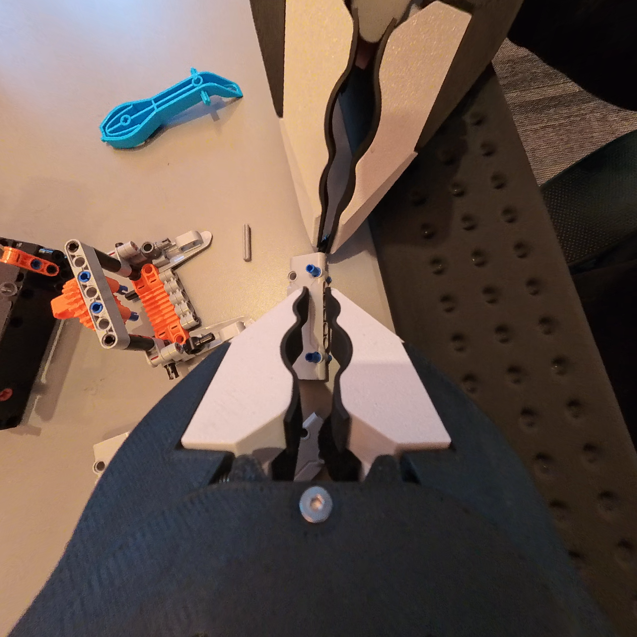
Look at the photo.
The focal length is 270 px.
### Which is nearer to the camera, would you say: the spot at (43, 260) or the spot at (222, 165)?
spot at (43, 260)

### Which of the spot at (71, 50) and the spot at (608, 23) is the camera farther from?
spot at (71, 50)

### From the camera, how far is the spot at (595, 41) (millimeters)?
175

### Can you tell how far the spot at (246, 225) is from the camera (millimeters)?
169

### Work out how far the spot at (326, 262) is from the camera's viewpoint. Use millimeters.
169

